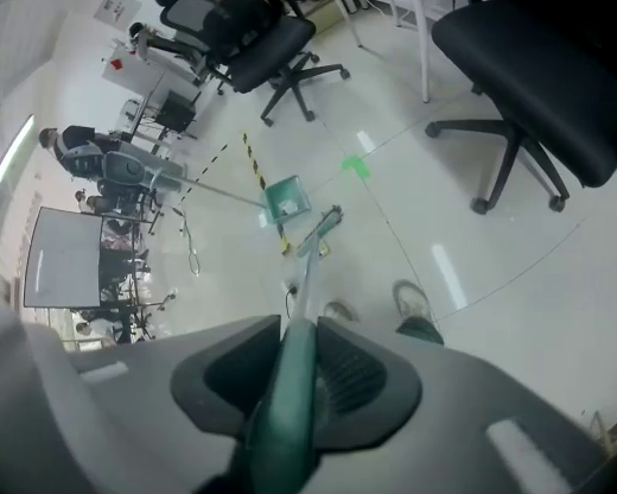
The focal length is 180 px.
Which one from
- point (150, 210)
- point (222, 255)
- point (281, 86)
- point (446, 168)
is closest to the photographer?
point (446, 168)

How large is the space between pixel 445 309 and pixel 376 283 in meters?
0.317

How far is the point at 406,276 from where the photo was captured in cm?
72.3

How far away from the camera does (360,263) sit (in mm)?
822

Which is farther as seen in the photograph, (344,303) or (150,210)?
(150,210)

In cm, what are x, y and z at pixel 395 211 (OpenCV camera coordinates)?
(39.0, -15.1, 74.9)

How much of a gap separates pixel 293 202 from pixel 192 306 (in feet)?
4.951

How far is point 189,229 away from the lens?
166.8 cm

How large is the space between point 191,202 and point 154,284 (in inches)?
67.35

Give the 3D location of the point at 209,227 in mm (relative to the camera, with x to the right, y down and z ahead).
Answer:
(-885, -166, 1458)

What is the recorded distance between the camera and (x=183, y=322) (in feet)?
5.573

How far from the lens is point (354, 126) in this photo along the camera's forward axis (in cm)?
83.9

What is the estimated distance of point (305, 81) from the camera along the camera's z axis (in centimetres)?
100.7

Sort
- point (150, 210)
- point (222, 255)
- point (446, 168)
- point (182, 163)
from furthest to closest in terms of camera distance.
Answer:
point (150, 210) > point (182, 163) > point (222, 255) > point (446, 168)

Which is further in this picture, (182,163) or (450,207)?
(182,163)

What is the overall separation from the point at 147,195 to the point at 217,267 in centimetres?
251.5

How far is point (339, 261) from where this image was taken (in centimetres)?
87.1

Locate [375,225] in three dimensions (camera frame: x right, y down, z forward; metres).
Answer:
(0.307, -0.098, 0.791)

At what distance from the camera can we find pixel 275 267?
1.063 metres

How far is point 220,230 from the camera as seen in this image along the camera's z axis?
1.365m

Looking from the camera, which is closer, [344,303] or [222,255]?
[344,303]

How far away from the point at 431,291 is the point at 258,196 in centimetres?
112.8

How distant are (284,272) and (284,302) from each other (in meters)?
0.174
